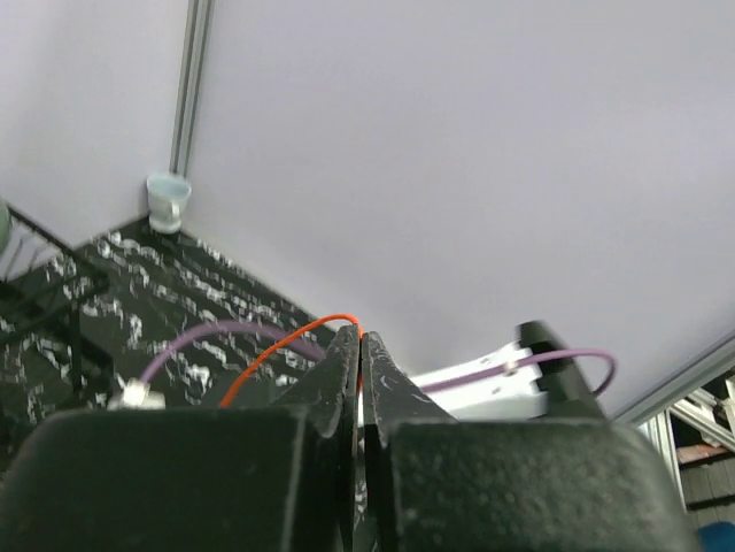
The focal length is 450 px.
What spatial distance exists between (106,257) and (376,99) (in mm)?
589

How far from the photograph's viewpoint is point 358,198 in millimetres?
838

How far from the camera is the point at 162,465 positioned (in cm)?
3.1

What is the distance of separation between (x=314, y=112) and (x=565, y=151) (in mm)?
423

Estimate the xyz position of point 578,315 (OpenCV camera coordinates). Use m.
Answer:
(0.368, 0.062, 0.784)

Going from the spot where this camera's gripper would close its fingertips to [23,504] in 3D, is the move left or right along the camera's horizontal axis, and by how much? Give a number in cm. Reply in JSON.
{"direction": "left", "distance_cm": 2.3}

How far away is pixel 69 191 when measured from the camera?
76.6cm

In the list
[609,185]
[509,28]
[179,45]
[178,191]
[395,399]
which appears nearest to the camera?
[395,399]

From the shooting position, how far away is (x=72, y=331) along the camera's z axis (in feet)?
1.739

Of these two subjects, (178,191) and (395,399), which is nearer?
(395,399)

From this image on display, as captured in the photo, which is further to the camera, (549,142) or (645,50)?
(549,142)

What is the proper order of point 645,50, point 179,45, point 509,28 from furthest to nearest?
point 179,45, point 509,28, point 645,50

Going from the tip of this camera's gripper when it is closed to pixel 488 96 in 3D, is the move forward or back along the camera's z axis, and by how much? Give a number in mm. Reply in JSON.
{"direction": "forward", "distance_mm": 520}

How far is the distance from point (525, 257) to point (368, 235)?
29.3 cm

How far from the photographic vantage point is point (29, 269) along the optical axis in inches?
30.47

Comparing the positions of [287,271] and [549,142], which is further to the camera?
[287,271]

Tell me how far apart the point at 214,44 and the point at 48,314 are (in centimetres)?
56.9

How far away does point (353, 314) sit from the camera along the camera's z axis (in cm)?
98.1

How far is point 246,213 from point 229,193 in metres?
0.055

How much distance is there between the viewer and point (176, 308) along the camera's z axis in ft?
2.738

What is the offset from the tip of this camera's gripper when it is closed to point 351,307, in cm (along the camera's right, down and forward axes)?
(-3.5, 4.0, 82.3)

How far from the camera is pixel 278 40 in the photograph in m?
0.752

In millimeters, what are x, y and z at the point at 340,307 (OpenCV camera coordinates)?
(-63, 60, 985)

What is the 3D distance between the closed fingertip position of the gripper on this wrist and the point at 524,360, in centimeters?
32.7

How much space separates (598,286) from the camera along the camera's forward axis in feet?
2.445

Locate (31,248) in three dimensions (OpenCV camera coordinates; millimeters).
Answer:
(-579, -54, 759)

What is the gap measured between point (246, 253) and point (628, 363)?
79.5cm
